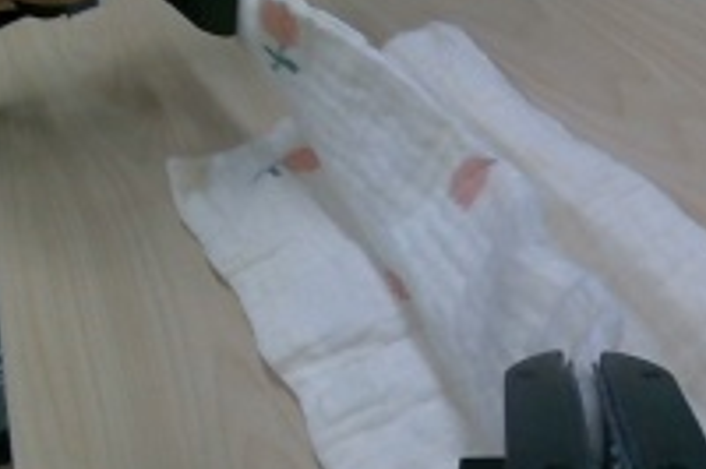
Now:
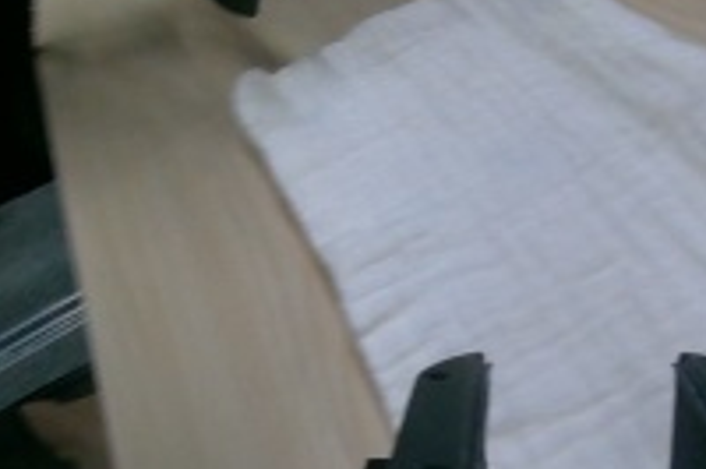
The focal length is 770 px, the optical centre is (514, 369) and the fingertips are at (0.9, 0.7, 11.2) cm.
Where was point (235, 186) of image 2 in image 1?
[161, 261]
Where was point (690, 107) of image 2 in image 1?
[577, 206]
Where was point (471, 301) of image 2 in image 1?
[378, 388]
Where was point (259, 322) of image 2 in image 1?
[171, 402]
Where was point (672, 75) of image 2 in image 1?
[564, 175]
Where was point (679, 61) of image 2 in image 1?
[570, 162]
